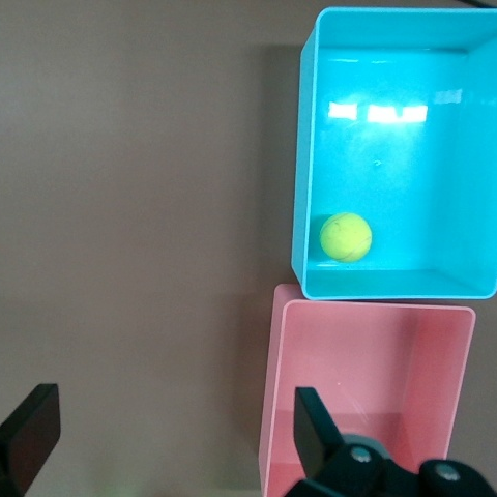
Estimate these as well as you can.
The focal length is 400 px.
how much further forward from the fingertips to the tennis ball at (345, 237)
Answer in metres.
Approx. 0.35 metres
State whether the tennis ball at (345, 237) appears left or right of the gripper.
Right
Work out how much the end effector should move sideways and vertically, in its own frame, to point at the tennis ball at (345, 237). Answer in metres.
Right: 0.19 metres; up: 0.04 metres
